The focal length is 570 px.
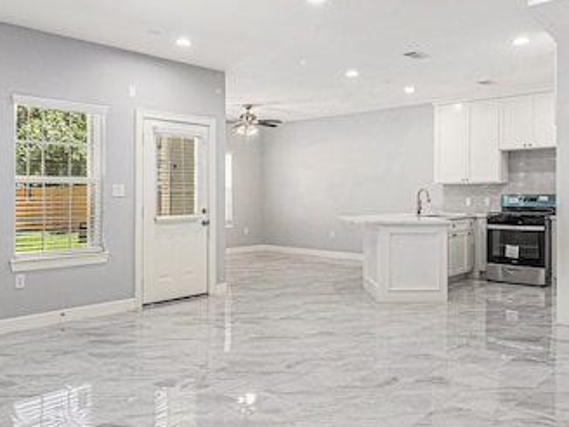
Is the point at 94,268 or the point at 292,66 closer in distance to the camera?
the point at 94,268

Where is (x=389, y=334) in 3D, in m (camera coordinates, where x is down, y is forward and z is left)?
(1.05, 5.10, -0.92)

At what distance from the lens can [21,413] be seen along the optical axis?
10.5 ft

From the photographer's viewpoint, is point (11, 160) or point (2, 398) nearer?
point (2, 398)

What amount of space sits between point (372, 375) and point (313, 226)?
7.18m

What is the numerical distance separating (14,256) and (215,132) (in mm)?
2740

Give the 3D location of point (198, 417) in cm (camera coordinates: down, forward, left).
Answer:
(112, 319, 48)

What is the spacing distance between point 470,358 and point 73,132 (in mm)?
4145

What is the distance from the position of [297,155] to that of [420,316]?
19.7 ft

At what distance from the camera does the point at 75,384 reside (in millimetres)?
3711

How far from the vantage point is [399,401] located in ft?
11.3

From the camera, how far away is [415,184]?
9.58 meters

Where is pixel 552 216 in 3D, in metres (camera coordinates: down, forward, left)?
(0.02, 7.66, -3.52)

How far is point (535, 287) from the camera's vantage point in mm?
7511

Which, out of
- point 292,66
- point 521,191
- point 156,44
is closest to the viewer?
point 156,44

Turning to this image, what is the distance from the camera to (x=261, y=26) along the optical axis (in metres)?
5.15

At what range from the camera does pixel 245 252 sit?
11.4 m

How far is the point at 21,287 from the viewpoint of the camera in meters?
5.16

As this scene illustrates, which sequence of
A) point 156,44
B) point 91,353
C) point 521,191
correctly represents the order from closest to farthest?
1. point 91,353
2. point 156,44
3. point 521,191

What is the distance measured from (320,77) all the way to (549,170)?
3582 millimetres

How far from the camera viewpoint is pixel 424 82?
768 centimetres

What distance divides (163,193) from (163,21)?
209 cm

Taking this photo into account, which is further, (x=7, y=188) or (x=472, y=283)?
(x=472, y=283)
